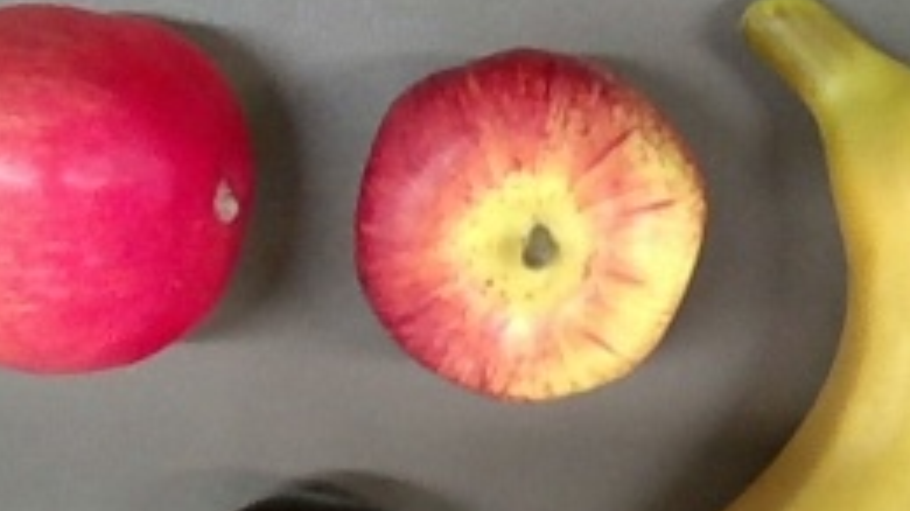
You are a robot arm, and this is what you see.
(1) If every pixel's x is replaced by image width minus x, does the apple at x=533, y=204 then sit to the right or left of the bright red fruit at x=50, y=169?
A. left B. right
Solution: A. left
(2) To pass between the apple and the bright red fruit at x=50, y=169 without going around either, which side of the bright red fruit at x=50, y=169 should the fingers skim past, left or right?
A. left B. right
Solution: B. right
